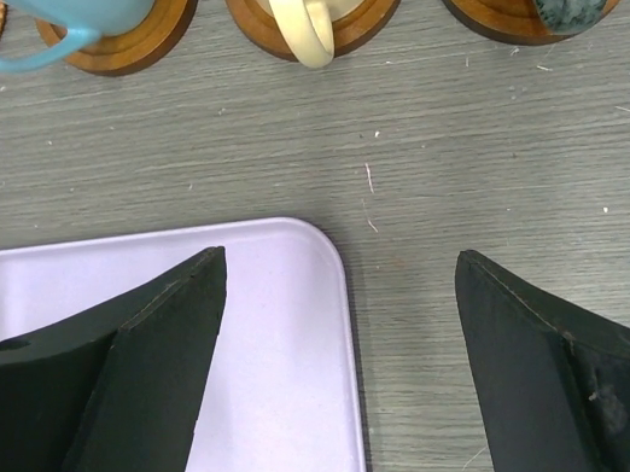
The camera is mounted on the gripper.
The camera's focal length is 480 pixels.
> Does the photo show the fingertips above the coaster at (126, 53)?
no
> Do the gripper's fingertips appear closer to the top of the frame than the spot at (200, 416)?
yes
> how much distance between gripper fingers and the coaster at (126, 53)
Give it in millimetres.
approx. 215 millimeters
